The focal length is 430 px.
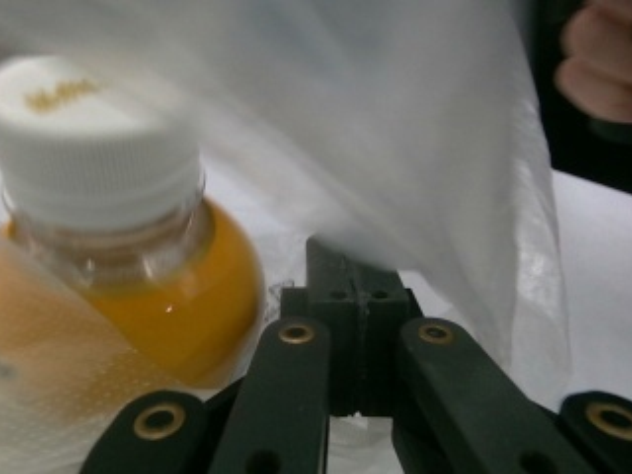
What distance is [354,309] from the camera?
7.8 centimetres

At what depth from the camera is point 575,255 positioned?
32.2 cm

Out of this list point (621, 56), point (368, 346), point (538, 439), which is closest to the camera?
point (538, 439)

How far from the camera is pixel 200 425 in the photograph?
0.054m

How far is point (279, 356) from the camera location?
64 mm

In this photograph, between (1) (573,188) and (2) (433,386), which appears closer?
(2) (433,386)

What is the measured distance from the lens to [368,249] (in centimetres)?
10.1

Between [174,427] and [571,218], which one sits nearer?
[174,427]

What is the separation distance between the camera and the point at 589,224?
14.02 inches

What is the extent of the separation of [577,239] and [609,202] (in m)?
0.084

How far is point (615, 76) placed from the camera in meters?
0.137

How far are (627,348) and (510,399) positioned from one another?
10.66 inches

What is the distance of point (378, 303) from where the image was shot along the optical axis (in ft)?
0.253

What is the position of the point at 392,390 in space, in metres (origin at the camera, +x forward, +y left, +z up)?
(0.078, -0.014, -0.028)

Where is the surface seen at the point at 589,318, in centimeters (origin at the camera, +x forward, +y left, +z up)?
(27.9, -17.5, -5.2)

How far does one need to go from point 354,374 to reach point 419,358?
1.8cm

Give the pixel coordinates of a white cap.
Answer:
(83,135)

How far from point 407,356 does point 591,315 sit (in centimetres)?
27.1
